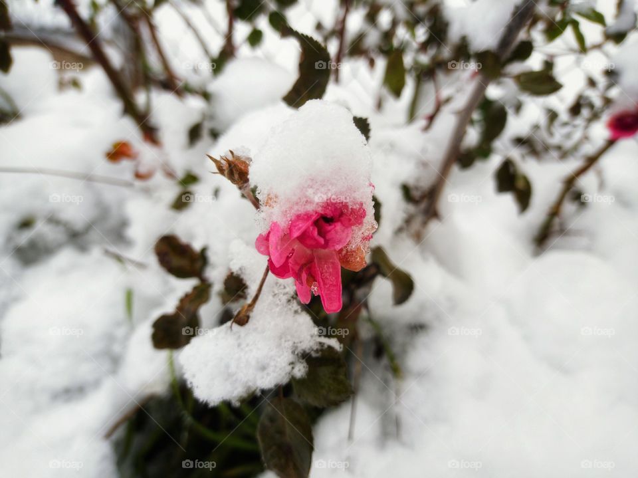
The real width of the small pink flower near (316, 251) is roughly 4.4 centimetres.
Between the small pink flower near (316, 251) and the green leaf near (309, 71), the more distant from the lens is the green leaf.
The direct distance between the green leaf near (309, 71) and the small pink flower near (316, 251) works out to 11.1 centimetres.
